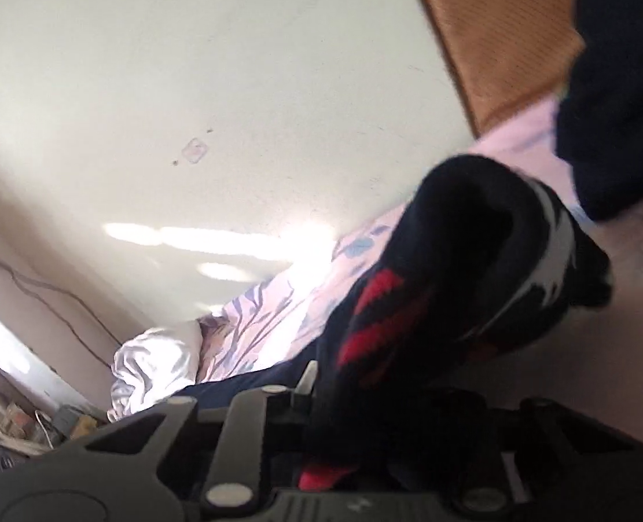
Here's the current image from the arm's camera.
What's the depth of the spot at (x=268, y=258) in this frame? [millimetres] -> Approx. 609 mm
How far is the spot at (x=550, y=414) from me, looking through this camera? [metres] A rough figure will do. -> Approx. 0.08 m
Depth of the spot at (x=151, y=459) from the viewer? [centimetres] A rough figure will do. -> Approx. 7 cm
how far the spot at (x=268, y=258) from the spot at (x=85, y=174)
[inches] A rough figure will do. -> Approx. 13 in
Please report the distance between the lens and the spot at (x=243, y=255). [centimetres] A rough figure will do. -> Approx. 62 cm
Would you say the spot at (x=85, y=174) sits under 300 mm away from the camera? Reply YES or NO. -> NO
